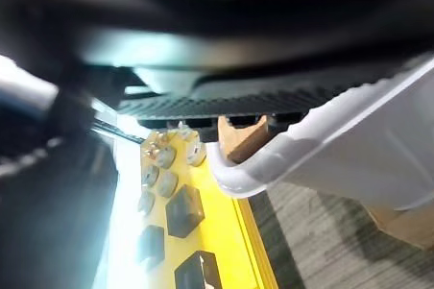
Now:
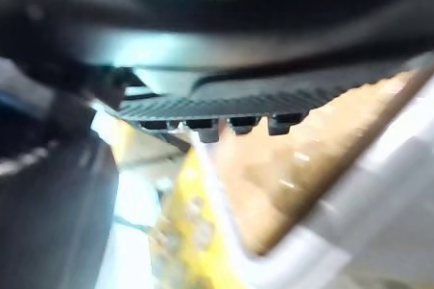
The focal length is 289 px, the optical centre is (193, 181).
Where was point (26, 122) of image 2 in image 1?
on the gripper
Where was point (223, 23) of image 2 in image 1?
on the gripper
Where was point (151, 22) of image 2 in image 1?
on the gripper
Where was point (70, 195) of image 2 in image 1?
on the gripper
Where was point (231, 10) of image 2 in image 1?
on the gripper
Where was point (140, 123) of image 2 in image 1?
on the gripper
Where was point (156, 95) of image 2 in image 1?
on the gripper
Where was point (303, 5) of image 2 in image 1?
on the gripper
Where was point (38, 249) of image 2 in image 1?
on the gripper
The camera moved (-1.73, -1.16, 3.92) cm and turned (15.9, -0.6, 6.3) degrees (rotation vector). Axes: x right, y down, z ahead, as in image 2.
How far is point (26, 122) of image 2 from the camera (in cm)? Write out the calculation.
Match in image 1: it moves with the camera, so can't triangulate
Estimated depth ≈ 5.2 cm
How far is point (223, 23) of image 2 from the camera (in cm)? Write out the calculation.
Match in image 1: it moves with the camera, so can't triangulate
Estimated depth ≈ 4.7 cm
